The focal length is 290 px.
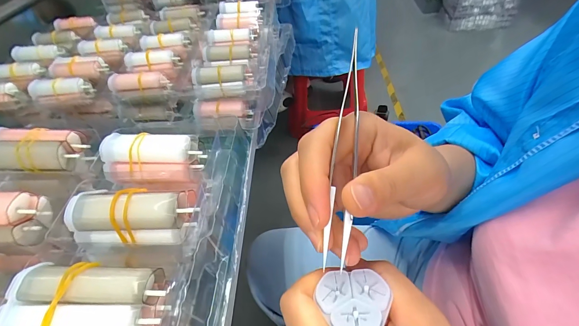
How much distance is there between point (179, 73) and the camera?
39.6cm

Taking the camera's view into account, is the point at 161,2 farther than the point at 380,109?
No

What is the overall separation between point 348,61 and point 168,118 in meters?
0.898

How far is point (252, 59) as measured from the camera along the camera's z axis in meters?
0.385

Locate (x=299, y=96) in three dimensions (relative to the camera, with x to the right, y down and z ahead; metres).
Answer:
(0.053, -0.358, 1.577)

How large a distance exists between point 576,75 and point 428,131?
57.0 cm

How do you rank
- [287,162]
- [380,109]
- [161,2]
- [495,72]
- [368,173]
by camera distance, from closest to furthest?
[368,173]
[287,162]
[495,72]
[161,2]
[380,109]

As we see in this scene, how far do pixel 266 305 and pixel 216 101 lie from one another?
341mm

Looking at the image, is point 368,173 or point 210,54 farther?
point 210,54

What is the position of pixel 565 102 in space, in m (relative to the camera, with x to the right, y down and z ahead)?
(0.177, -0.039, 0.188)

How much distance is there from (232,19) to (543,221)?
1.473 ft

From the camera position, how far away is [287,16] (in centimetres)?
102.2

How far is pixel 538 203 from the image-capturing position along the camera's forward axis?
18.7 cm

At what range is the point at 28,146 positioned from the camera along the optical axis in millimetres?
215

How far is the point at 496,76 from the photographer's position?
258 millimetres

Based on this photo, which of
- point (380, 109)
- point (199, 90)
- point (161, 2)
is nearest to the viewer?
point (199, 90)

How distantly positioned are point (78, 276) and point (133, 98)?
26.4cm

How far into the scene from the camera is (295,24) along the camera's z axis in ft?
3.641

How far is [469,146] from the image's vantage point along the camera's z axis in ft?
0.837

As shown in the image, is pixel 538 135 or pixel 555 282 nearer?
pixel 555 282

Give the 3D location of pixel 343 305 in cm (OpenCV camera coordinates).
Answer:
(2.6, 6.9, 14.1)

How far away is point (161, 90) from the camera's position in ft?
1.152

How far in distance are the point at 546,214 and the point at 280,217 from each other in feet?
4.107
